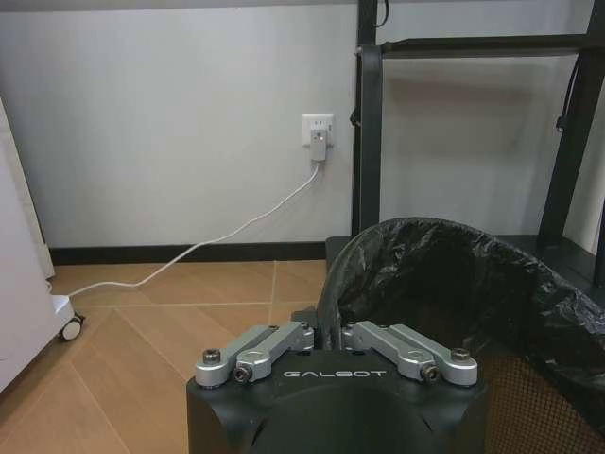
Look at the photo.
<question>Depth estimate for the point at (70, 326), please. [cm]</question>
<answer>~80.5 centimetres.</answer>
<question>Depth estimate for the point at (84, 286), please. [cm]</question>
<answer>~103.6 centimetres.</answer>
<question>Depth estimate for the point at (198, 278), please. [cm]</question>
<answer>~106.3 centimetres.</answer>
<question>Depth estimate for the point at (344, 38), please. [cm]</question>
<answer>~92.4 centimetres.</answer>
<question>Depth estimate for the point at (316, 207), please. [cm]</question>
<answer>~110.0 centimetres.</answer>
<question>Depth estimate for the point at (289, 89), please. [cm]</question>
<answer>~97.1 centimetres.</answer>
